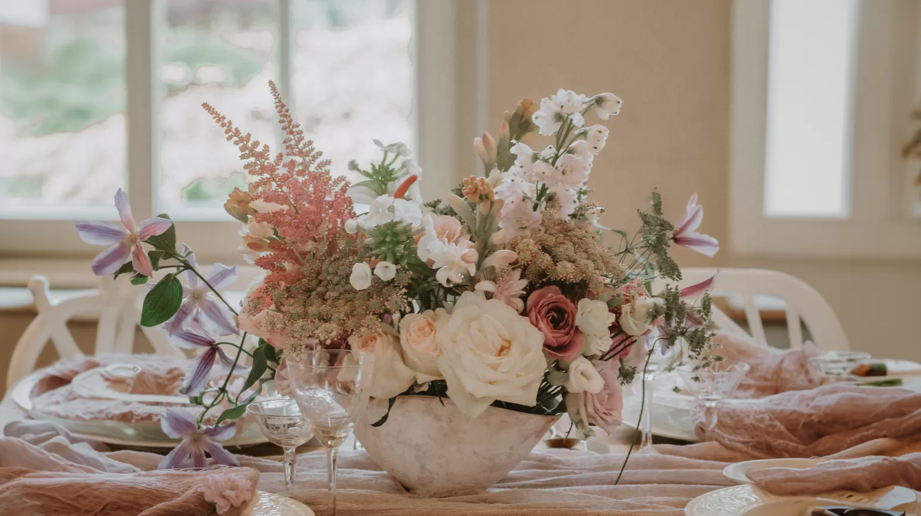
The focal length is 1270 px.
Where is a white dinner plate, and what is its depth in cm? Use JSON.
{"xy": [764, 463], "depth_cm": 135.2}
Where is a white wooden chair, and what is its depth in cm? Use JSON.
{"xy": [110, 322], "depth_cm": 229.7}
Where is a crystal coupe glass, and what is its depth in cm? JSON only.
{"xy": [283, 430], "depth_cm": 131.2}
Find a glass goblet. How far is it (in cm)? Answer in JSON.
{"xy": [650, 372], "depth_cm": 155.9}
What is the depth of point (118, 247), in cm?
128.8
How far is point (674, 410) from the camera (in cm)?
162.2
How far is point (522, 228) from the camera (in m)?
1.296
